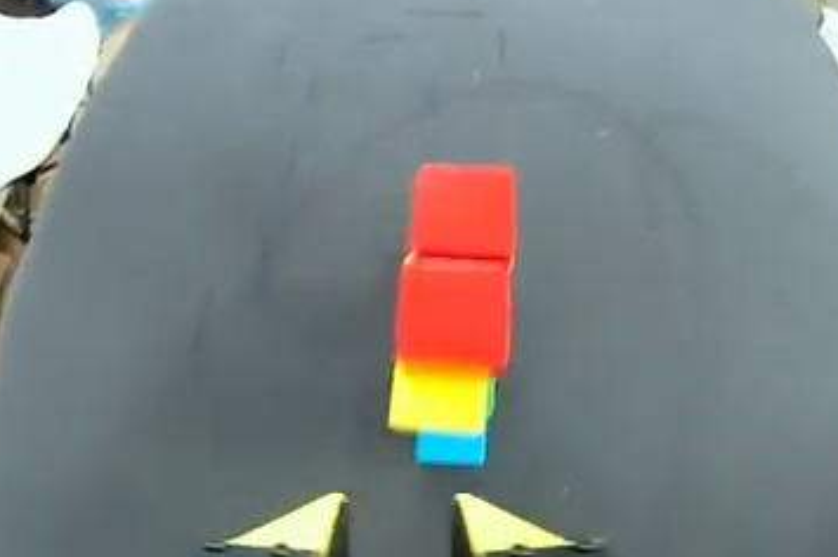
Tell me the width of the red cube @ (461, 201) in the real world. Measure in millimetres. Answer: Around 31 mm.
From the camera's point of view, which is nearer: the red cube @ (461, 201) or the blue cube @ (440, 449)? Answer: The red cube.
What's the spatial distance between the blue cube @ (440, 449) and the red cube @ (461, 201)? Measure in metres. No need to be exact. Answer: Around 0.11 m.
